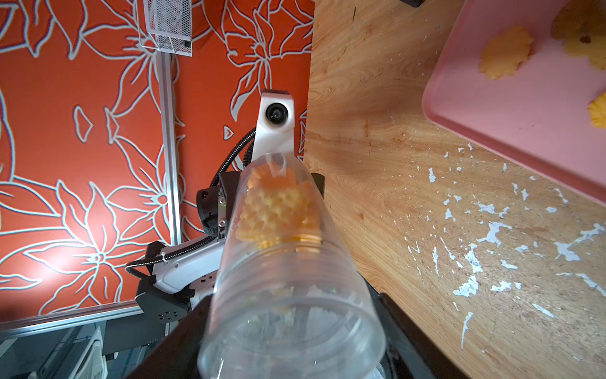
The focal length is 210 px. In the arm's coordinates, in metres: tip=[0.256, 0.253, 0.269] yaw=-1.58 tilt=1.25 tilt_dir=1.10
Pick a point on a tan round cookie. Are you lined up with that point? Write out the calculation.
Tan round cookie: at (506, 53)
Spot straight below the gripper: (576, 247)
Offset right in the image ≈ -0.043 m
Offset up in the image ≈ 0.171 m
Image right, in the arm's axes = (cos(yaw), sin(yaw)) = (cos(-1.58), sin(-1.58)) = (-0.009, -1.000)
Image up, in the arm's axes = (-sin(yaw), cos(yaw)) = (1.000, -0.009)
Move = offset right × image right + offset up × image up = -0.043 × (-0.009, -1.000) + 0.171 × (1.000, -0.009) = (0.171, 0.041) m
Goal = tip + move = (0.256, 0.253) + (0.171, 0.041) = (0.427, 0.294) m
Distance to move = √(0.171² + 0.041²) = 0.176 m
Lined up (within 0.02 m)? 0.176 ≥ 0.02, so no
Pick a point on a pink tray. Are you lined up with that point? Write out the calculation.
Pink tray: at (522, 113)
Spot straight below the gripper: (576, 247)
Offset right in the image ≈ -0.035 m
Offset up in the image ≈ 0.115 m
Image right, in the arm's axes = (cos(yaw), sin(yaw)) = (cos(-1.58), sin(-1.58)) = (-0.009, -1.000)
Image up, in the arm's axes = (-sin(yaw), cos(yaw)) = (1.000, -0.009)
Move = offset right × image right + offset up × image up = -0.035 × (-0.009, -1.000) + 0.115 × (1.000, -0.009) = (0.115, 0.034) m
Goal = tip + move = (0.256, 0.253) + (0.115, 0.034) = (0.371, 0.287) m
Distance to move = √(0.115² + 0.034²) = 0.120 m
Lined up (within 0.02 m)? 0.120 ≥ 0.02, so no
